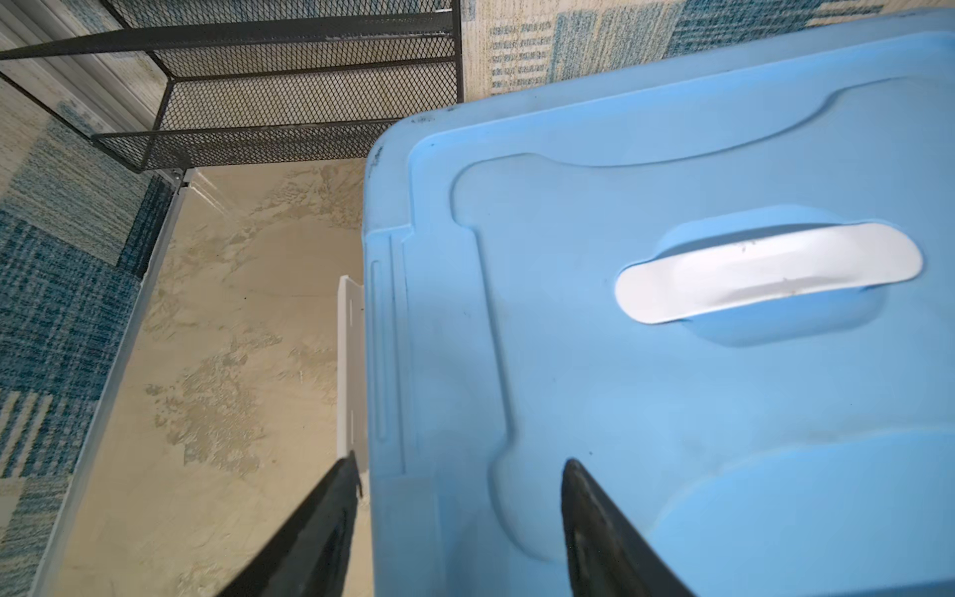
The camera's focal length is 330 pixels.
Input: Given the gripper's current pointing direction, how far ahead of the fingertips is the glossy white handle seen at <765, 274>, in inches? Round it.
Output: To be level with the glossy white handle seen at <765, 274>, the gripper must still advance 2 in.
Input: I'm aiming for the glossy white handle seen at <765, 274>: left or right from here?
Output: With respect to the fingers, the glossy white handle seen at <765, 274> is located on the right.
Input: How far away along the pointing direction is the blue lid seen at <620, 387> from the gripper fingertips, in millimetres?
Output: Along the tool axis, the blue lid seen at <620, 387> sits beyond the tool tip by 37 mm.
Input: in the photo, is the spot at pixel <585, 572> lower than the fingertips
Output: Yes.
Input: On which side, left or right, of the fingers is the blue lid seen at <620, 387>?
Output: With the gripper as reference, the blue lid seen at <620, 387> sits to the right.
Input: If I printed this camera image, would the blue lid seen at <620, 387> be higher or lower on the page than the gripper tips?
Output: The blue lid seen at <620, 387> is higher in the camera image.
